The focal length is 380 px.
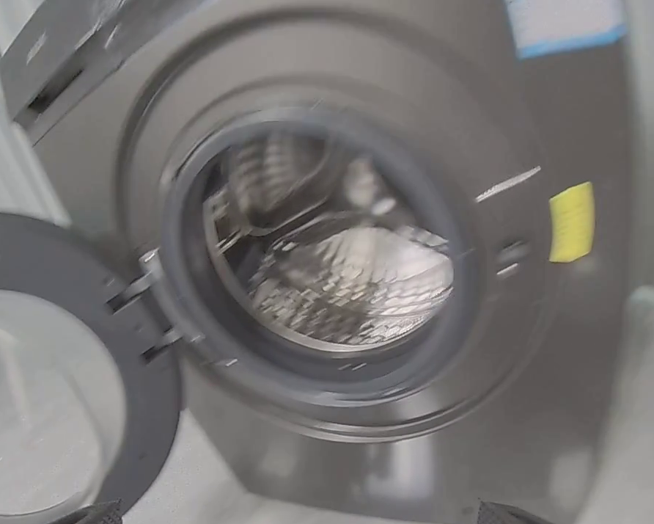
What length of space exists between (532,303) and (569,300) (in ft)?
0.099

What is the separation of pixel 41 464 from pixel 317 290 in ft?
1.643

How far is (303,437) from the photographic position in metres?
0.480

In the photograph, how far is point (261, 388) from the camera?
464mm

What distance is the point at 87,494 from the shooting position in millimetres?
376

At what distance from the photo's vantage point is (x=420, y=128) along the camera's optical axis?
27.4 cm

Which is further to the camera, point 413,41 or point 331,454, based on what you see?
point 331,454

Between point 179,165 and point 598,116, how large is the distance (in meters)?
0.343

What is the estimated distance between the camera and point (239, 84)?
297 millimetres

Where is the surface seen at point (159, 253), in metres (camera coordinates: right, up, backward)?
(-0.190, 0.013, -0.414)

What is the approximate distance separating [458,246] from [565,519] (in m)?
0.430

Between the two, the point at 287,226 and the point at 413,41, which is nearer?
the point at 413,41

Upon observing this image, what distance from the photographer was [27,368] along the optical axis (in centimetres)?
33.1

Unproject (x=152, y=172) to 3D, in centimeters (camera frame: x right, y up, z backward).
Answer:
(-17.4, 9.5, -36.4)

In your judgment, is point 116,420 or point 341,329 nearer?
point 116,420

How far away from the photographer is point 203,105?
315 millimetres

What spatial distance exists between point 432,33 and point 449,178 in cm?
10.3

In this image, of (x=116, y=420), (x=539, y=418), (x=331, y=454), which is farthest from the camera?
(x=331, y=454)

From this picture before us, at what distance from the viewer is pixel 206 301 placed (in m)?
0.442

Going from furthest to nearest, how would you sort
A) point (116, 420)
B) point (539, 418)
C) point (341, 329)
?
1. point (341, 329)
2. point (116, 420)
3. point (539, 418)

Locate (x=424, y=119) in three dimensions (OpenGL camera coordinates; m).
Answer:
(0.070, 0.103, -0.270)

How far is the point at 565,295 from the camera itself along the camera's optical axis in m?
0.286

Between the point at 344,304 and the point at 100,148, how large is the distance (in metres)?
0.431
